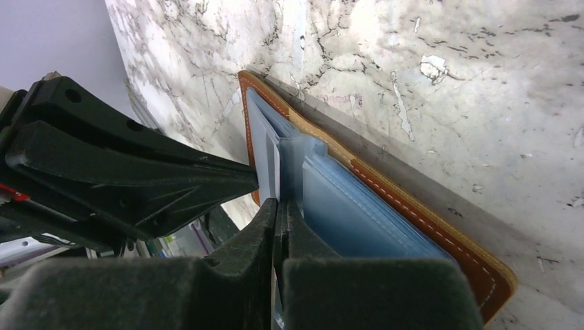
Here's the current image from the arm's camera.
Where along the depth axis is the point at (189,12), counting from the camera? Report lengths in meters.
~0.217 metres
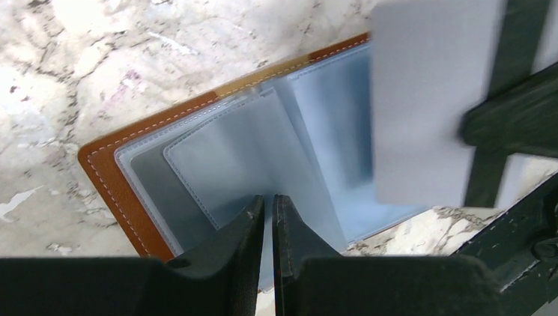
Where along the depth axis is the point at (415,106), counting from the camera? Report lengths in meters.
~0.110 metres
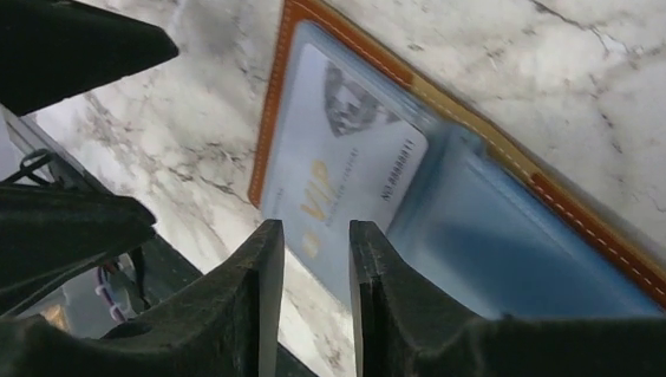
Where along the depth axis is the point at (432,201), counting from the camera? Report lengths in meters.
~0.146 metres
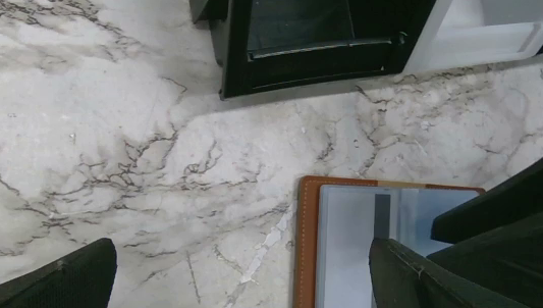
Where along the depth axis is the point at (340,295), counting from the camera? Report lengths in meters.
~0.280 metres
